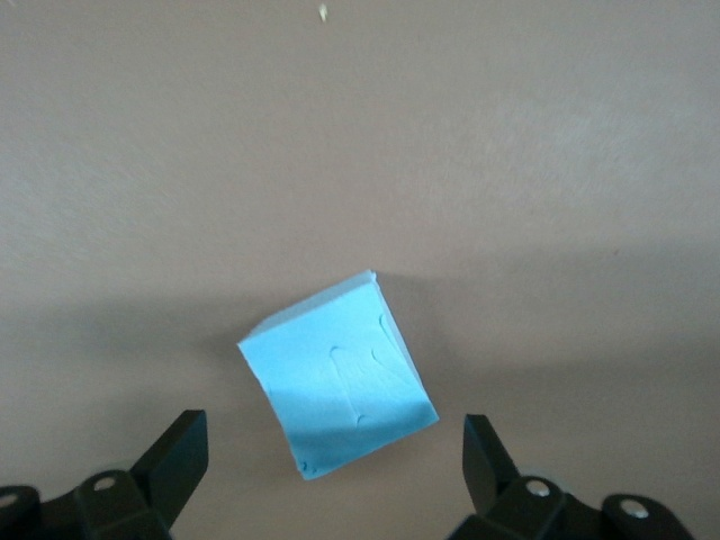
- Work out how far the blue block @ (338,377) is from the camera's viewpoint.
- 6.3 in
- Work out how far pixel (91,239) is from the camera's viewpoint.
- 8.4 in
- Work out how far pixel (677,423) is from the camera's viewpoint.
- 8.8 in
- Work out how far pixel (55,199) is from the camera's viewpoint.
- 8.3 in
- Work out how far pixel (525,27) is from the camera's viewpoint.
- 8.1 in
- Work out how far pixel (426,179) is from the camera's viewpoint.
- 8.3 in
